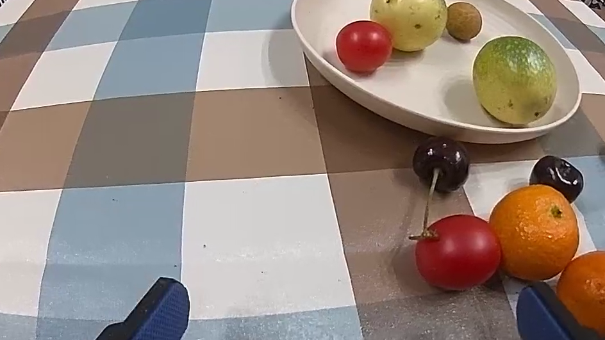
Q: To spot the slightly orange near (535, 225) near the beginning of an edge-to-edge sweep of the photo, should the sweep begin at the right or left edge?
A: Right.
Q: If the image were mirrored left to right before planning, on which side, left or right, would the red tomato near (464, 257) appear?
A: Left.
